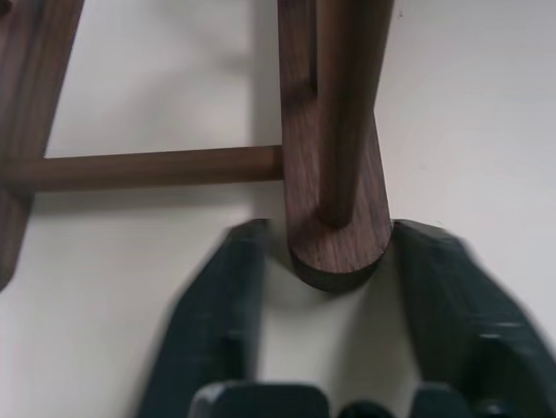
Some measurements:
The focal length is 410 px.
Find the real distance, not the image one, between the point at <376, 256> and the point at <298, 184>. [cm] 2.7 centimeters.
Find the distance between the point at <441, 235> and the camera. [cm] 9.0 centimeters.
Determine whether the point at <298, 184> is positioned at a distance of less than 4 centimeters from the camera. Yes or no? No.
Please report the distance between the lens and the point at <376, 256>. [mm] 94 millimeters.
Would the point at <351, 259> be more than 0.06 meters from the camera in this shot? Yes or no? Yes.
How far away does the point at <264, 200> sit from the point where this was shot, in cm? 11.2 centimeters.
